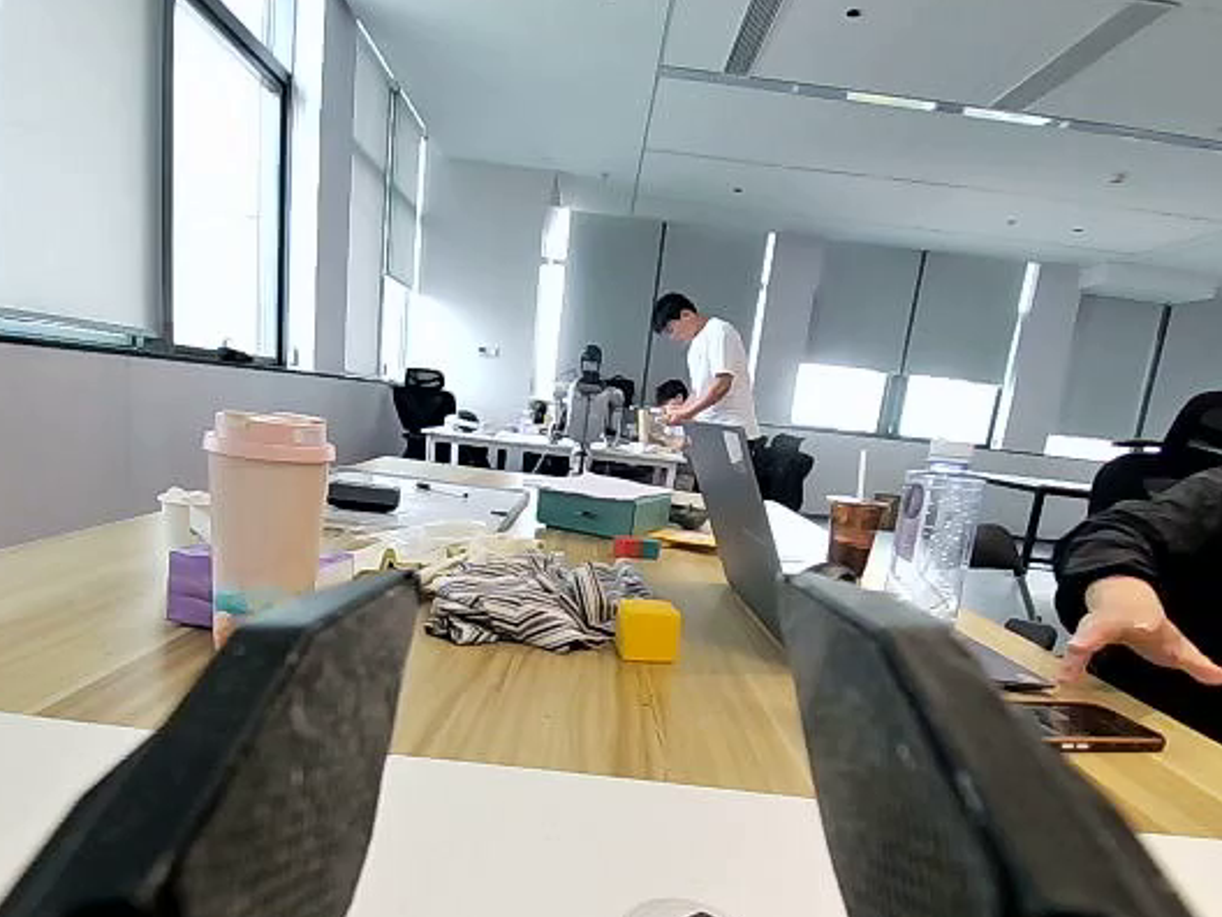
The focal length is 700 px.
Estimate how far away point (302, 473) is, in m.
0.510
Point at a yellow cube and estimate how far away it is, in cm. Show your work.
Location: (646, 631)
Edges: (616, 631), (679, 631)
Size in the image = 679 - 616 = 63 px
Physical size ~ 5.1 cm
Distance = focal length * physical size / size in the image = 700 * 5.1 / 63 = 56.7 cm
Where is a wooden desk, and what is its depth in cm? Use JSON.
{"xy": [31, 635], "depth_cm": 49.3}
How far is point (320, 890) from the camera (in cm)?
7.2
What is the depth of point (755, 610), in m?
0.735
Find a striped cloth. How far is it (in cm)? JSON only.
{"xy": [526, 600], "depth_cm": 60.6}
